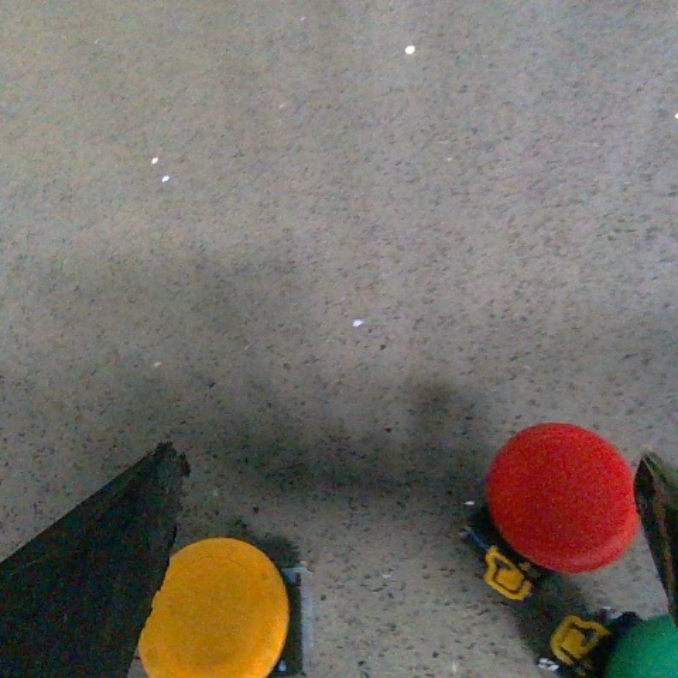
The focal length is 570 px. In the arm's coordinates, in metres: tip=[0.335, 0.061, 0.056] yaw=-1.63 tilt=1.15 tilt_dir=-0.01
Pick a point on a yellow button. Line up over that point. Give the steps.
Yellow button: pixel (215, 612)
Going straight down, the gripper lands at: (404, 605)
Error right in the image ≈ -0.046 m
Error up in the image ≈ -0.016 m
Image right, in the arm's axes = (cos(yaw), sin(yaw)) = (cos(-1.63), sin(-1.63)) = (-0.059, -0.998)
Image up, in the arm's axes = (-sin(yaw), cos(yaw)) = (0.998, -0.059)
Move = error right × image right + error up × image up = -0.046 × (-0.059, -0.998) + (-0.016) × (0.998, -0.059) = (-0.013, 0.047) m
Goal = tip + move = (0.335, 0.061) + (-0.013, 0.047) = (0.322, 0.108) m
Distance to move = √((-0.013)² + 0.047²) = 0.049 m
Lined up before moving (within 0.02 m)? 0.049 ≥ 0.02, so no
